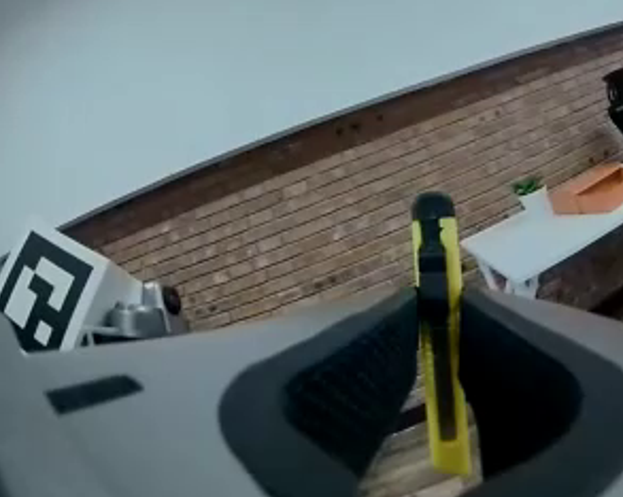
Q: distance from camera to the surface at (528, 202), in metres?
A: The camera is 0.947 m from the surface at (528, 202).
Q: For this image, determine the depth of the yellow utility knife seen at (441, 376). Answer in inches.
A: Depth: 4.7 in.
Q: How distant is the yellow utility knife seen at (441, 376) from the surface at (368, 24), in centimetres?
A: 144.5 cm
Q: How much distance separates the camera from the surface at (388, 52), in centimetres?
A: 115.7 cm from the camera.
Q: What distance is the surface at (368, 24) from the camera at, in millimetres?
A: About 1153 mm from the camera.
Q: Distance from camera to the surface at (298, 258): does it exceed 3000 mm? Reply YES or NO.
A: NO
